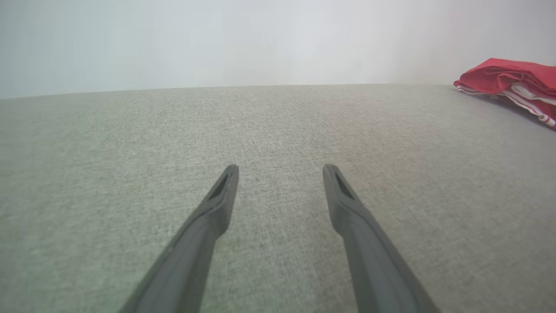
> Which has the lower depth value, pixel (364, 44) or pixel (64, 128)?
pixel (64, 128)
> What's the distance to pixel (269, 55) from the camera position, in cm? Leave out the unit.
45.0
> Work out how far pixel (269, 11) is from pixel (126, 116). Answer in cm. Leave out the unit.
35.7
